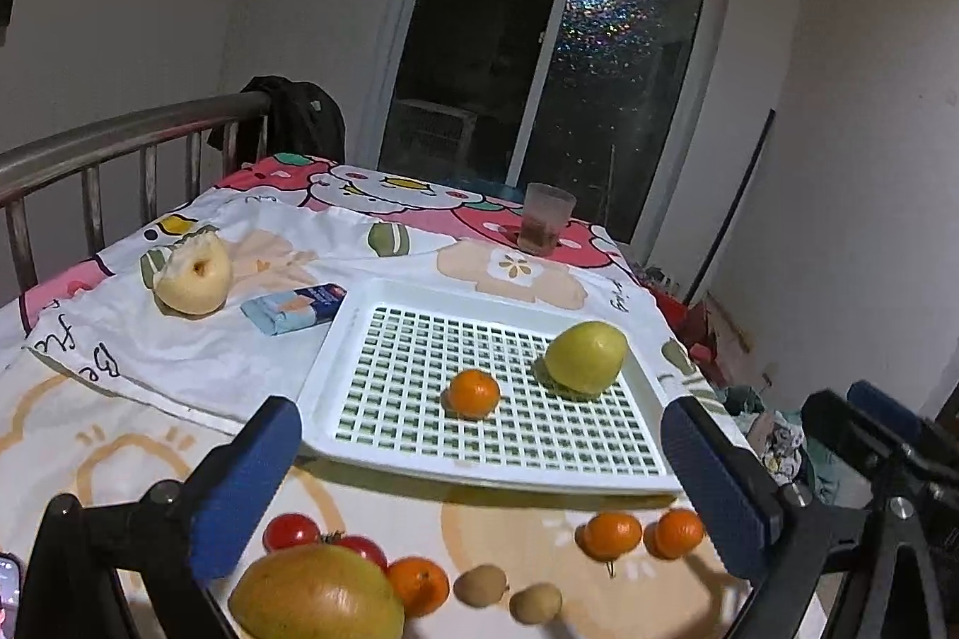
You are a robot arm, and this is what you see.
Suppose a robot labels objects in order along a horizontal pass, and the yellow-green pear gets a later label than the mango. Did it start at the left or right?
left
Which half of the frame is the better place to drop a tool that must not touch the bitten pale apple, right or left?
right
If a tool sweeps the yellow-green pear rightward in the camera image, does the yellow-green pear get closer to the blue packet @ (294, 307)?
no
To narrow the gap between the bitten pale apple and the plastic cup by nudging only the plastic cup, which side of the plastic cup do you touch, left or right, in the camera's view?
right
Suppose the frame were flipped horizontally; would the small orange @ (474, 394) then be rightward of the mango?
no
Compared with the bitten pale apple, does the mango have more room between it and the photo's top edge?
yes
